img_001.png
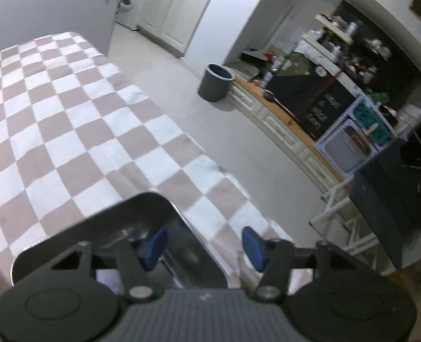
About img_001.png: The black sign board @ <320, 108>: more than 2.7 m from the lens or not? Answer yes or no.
no
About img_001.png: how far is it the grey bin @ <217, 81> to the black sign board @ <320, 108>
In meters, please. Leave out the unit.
0.84
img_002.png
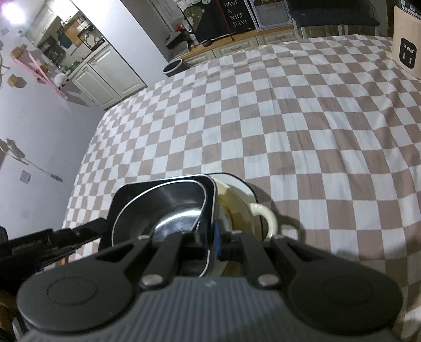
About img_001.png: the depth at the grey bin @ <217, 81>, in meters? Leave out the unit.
1.61
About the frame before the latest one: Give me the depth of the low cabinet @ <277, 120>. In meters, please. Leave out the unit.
1.67
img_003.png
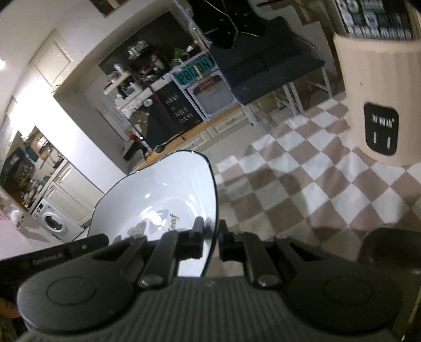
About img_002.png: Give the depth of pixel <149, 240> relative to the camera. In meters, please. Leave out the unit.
0.08
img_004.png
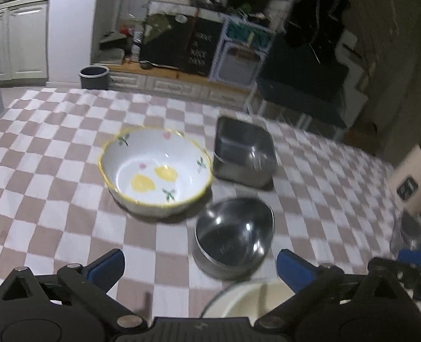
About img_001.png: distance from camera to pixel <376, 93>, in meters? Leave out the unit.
1.24
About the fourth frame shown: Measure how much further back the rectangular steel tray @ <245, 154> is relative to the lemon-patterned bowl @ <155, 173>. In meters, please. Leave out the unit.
0.11
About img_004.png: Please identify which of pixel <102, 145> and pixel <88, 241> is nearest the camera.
pixel <88, 241>
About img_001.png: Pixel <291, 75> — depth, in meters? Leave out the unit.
1.52
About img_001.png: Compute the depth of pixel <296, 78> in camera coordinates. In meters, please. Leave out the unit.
1.50
